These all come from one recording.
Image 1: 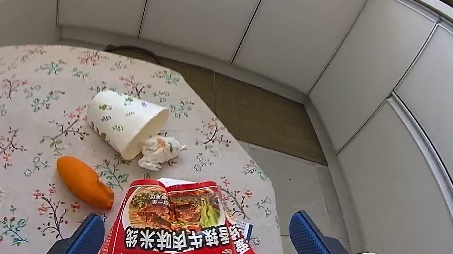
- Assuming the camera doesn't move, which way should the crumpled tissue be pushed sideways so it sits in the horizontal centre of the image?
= right
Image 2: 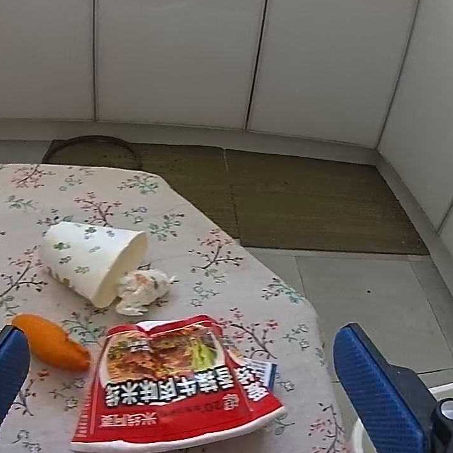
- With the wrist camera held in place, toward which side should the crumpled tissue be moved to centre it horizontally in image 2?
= right
